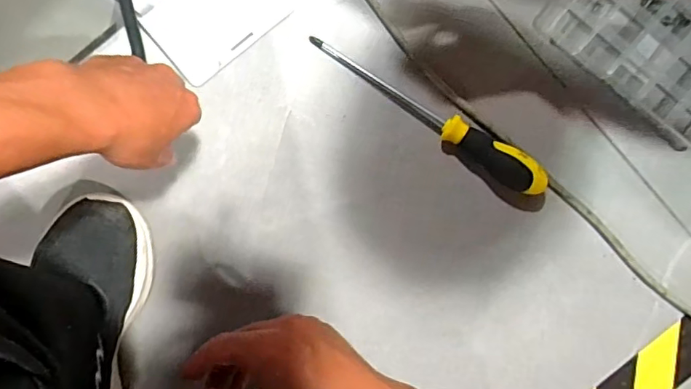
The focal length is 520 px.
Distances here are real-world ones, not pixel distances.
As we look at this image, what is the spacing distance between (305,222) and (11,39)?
0.276 m

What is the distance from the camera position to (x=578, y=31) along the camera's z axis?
47.1 centimetres

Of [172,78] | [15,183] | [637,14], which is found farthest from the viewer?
[15,183]

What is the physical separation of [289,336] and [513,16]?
0.350m

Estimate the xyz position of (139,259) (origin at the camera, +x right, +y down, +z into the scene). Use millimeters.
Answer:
(-187, 59, 481)

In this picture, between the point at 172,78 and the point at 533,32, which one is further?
the point at 533,32

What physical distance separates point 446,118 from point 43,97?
32.2 cm

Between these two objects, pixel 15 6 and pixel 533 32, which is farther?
pixel 533 32

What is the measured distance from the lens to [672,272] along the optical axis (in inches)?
18.83

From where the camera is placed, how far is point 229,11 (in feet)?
1.569

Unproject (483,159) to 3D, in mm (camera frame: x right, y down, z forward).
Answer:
(124, -32, 471)

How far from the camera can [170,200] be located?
1.630 ft

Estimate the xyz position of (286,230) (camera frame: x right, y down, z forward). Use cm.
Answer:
(-5.6, 3.3, 49.5)

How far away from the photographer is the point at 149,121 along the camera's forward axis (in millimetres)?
311

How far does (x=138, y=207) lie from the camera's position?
497mm

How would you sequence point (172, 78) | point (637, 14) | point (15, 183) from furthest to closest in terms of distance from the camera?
point (15, 183) → point (637, 14) → point (172, 78)

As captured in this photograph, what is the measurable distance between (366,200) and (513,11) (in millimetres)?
220

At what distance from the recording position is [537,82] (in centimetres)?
48.0

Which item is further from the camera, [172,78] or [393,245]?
[393,245]

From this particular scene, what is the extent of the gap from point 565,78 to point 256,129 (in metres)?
0.288

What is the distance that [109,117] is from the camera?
280 millimetres

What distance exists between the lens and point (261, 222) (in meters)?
0.497

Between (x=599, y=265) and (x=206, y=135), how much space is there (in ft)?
1.256
